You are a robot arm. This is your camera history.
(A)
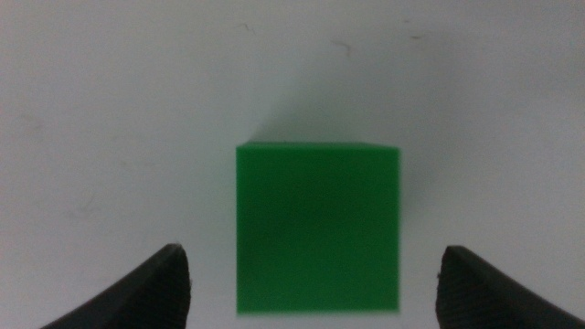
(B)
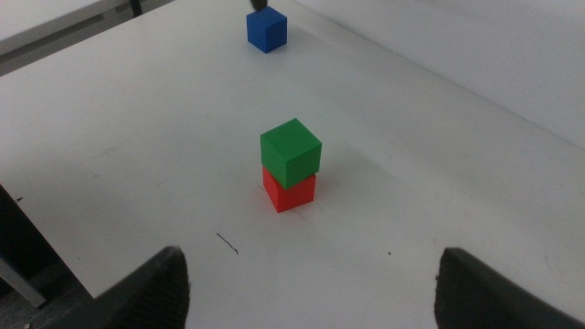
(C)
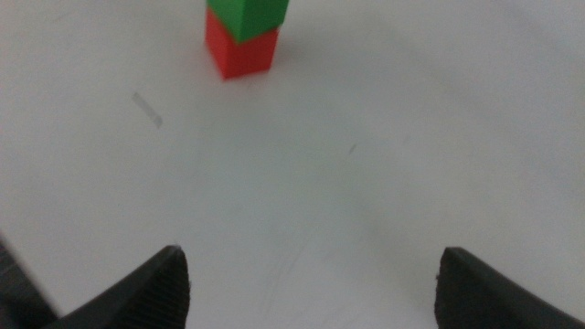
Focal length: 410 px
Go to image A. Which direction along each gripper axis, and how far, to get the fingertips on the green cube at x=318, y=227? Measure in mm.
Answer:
2 millimetres right, then 4 millimetres up, then 20 millimetres forward
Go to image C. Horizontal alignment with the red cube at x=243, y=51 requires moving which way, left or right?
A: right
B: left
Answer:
B
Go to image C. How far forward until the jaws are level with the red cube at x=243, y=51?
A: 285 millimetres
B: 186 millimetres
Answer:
A
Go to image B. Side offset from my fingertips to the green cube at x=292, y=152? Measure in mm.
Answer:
9 millimetres left
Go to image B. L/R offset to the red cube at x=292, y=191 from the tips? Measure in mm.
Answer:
9 millimetres left
